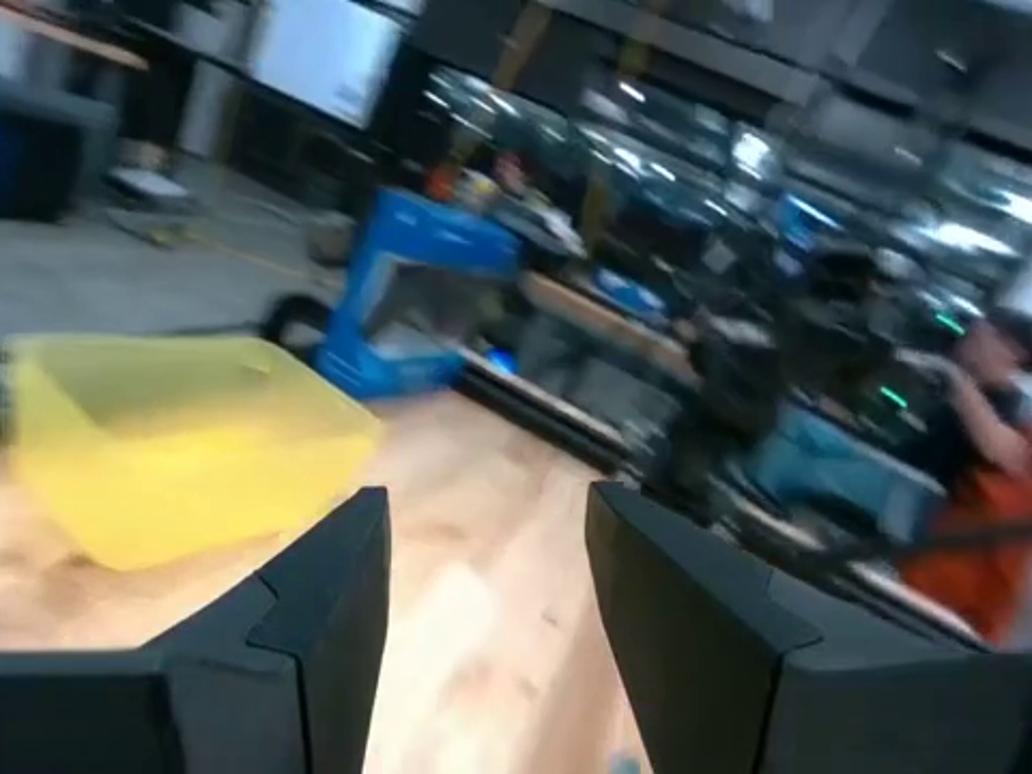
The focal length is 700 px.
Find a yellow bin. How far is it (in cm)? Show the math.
Location: (248, 461)
Endpoints: (9, 451), (368, 456)
Size in pixels = sqrt((368 - 9)^2 + (456 - 451)^2) = 359 px
Physical size: about 18.9 cm
Depth = focal length * physical size / size in pixels = 700 * 18.9 / 359 = 36.9 cm
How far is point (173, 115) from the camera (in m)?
3.911
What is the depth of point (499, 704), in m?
0.356
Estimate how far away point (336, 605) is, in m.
0.067
